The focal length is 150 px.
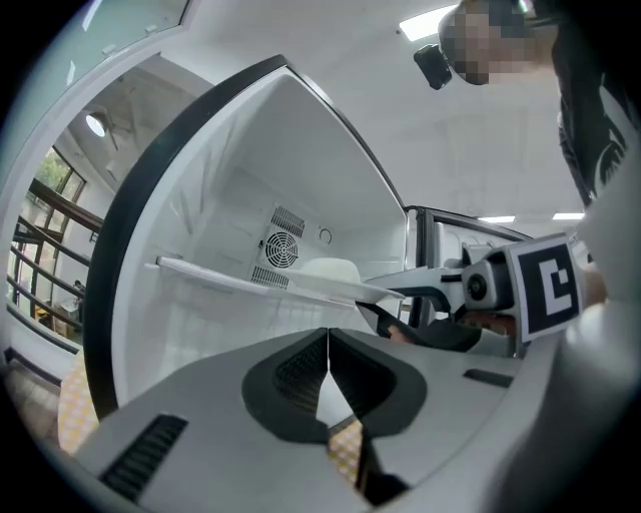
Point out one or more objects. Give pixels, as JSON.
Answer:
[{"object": "plate", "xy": [326, 290]}]

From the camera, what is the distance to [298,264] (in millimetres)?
368

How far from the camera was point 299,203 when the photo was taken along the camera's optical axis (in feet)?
1.202

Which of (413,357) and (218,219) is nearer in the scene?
(413,357)

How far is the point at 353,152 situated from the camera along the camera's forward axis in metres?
0.214

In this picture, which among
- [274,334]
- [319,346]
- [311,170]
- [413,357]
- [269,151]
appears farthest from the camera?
[274,334]

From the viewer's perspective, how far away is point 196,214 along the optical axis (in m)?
0.167

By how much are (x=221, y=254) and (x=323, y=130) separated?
0.268 metres

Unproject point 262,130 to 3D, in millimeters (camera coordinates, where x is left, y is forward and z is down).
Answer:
(93, 188, -197)

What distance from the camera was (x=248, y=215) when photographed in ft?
0.936

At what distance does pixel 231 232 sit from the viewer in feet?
0.859

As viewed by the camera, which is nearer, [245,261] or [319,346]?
[319,346]

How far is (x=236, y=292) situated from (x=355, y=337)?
0.851 feet

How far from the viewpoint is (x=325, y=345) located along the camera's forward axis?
98mm

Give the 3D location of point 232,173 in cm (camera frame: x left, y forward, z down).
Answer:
(18.0, 25.7, -16.6)

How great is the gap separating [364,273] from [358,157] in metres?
0.256

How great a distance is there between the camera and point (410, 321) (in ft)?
0.862

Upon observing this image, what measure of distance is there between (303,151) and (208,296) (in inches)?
11.95
